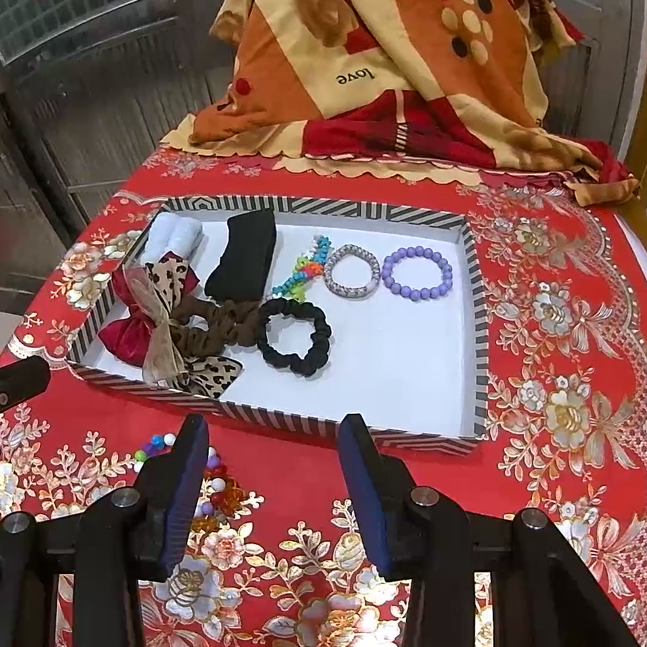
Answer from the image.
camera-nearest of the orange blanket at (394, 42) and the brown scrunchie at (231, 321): brown scrunchie
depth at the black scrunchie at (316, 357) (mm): 284
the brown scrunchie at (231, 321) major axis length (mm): 70
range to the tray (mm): 279
